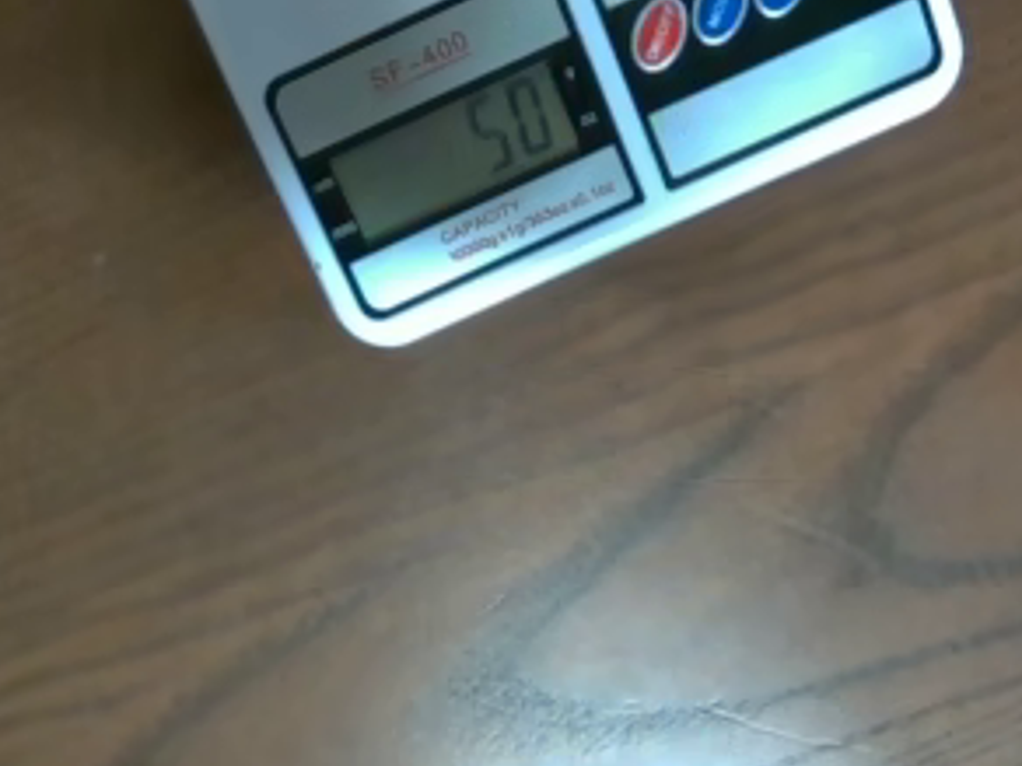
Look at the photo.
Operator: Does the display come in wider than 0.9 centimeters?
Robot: Yes
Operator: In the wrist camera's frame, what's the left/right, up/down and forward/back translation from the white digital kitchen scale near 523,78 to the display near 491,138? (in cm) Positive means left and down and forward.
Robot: 0.7, 1.2, 0.2
